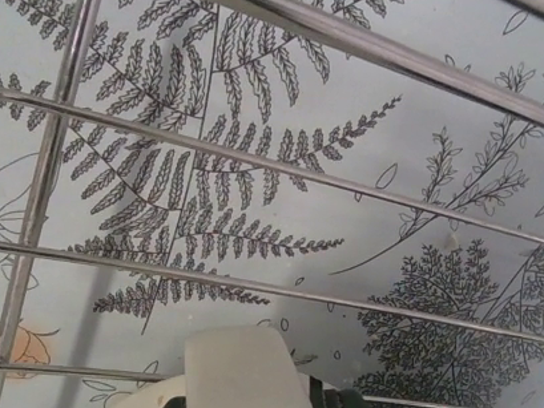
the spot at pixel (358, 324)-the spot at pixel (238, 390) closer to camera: the spot at pixel (238, 390)
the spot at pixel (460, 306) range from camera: 19 centimetres
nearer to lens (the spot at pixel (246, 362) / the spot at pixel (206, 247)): the spot at pixel (246, 362)
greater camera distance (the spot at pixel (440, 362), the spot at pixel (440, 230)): the spot at pixel (440, 362)
